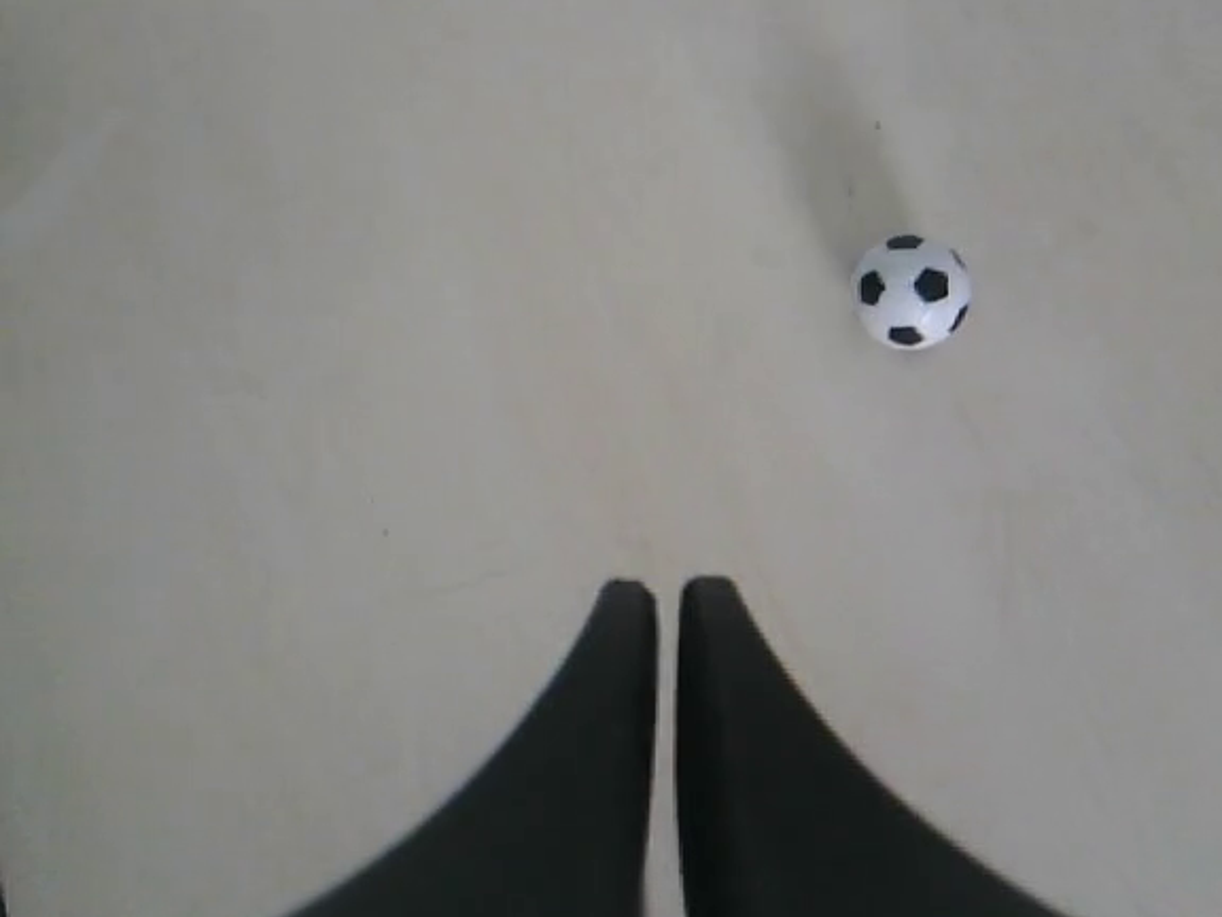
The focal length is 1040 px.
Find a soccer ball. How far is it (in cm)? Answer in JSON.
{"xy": [913, 285], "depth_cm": 30.7}
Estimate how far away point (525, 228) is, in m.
0.36
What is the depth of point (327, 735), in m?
0.32
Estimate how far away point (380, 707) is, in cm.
31.9
